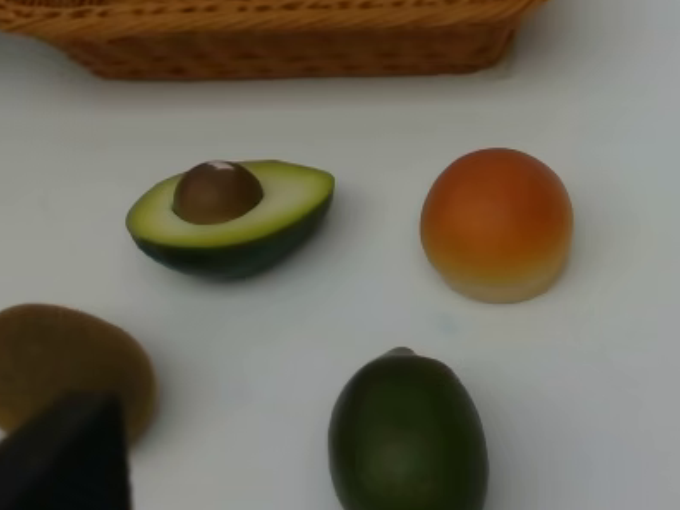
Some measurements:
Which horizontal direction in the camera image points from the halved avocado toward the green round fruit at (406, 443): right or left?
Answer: Right
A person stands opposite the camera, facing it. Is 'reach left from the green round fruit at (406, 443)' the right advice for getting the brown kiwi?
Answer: No
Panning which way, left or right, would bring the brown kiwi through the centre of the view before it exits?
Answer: Left
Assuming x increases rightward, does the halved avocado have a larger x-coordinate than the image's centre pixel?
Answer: No
